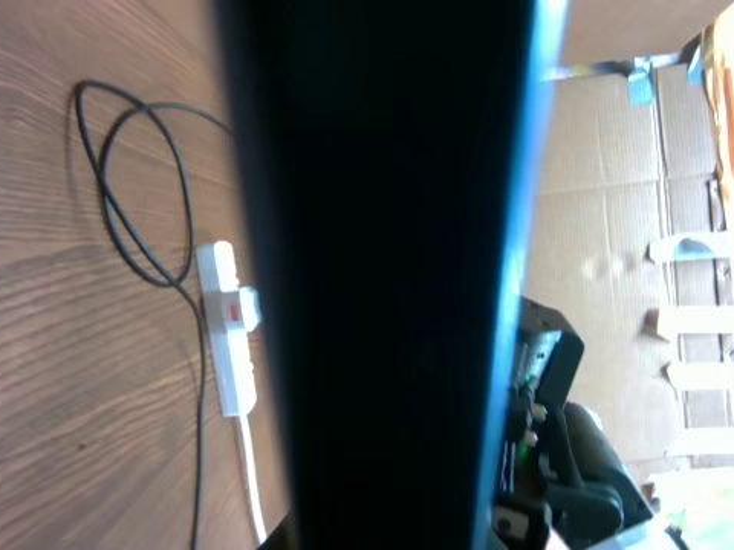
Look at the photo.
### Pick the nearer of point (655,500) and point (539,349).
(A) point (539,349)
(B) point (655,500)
A

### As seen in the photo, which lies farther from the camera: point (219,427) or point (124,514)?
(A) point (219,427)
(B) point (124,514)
A

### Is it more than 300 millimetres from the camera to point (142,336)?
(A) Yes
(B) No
A

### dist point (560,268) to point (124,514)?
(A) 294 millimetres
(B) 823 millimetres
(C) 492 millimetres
B

